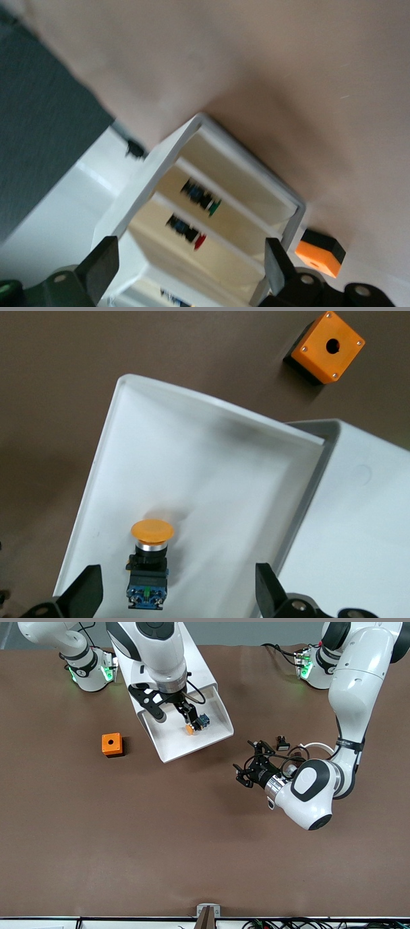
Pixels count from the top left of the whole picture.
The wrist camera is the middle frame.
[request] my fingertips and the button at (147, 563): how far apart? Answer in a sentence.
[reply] From the end effector fingertips to the button at (147, 563) it is 2.9 in.
